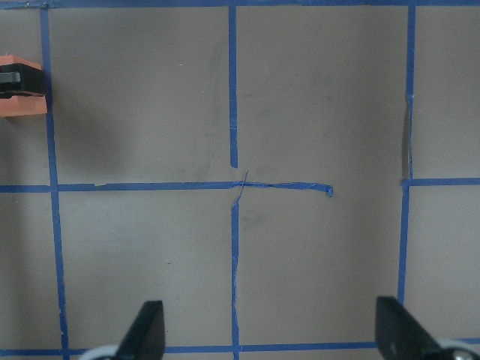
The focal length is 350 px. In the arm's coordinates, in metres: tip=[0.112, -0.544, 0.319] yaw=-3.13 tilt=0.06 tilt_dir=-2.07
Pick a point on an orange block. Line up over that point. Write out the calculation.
Orange block: pixel (17, 105)
Going straight down, the gripper lands at: (245, 211)
Offset right in the picture ≈ -0.270 m
Offset up in the picture ≈ 0.142 m
Picture right, in the arm's axes = (cos(yaw), sin(yaw)) = (cos(-3.13), sin(-3.13)) = (-1.000, -0.012)
Picture up, in the arm's axes = (-sin(yaw), cos(yaw)) = (0.012, -1.000)
Move = offset right * picture right + offset up * picture up = -0.270 * (-1.000, -0.012) + 0.142 * (0.012, -1.000) = (0.272, -0.139) m
New position = tip + move = (0.112, -0.544) + (0.272, -0.139) = (0.384, -0.683) m
Distance to move = sqrt(0.272^2 + (-0.139)^2) = 0.305 m
Lined up before the move (within 0.02 m)? 0.305 >= 0.02, so no
